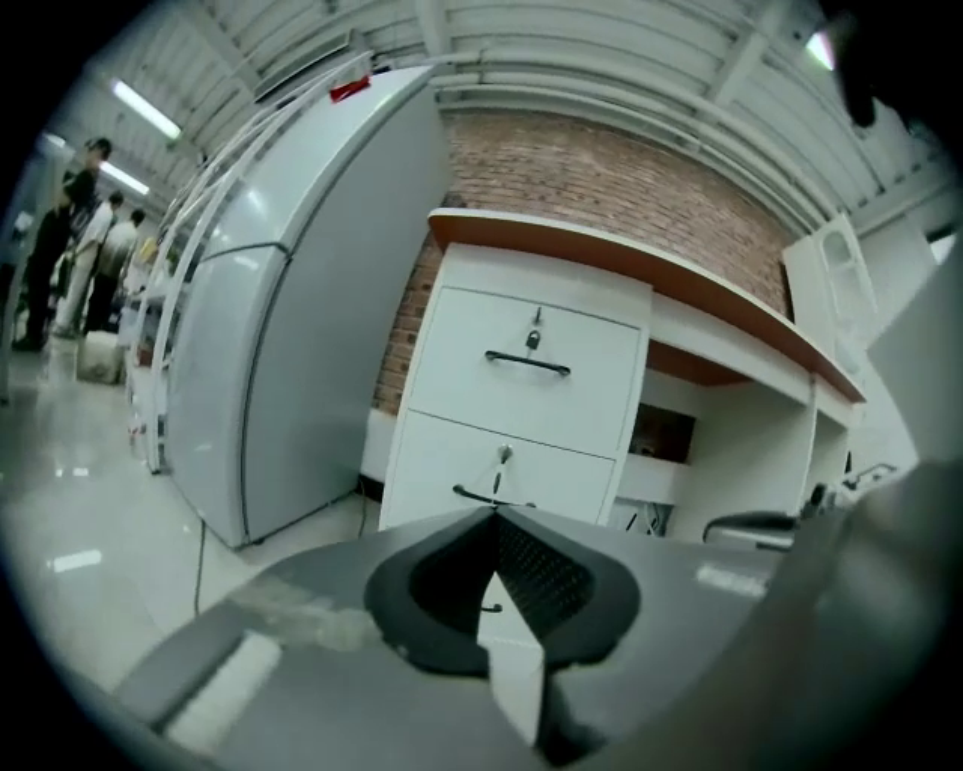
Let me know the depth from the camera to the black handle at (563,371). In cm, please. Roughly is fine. 28cm.
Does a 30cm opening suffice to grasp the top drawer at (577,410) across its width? Yes.
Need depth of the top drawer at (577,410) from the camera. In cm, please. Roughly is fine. 28cm.
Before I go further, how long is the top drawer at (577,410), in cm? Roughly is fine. 29cm.
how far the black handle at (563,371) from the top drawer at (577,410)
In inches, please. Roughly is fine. 2in.
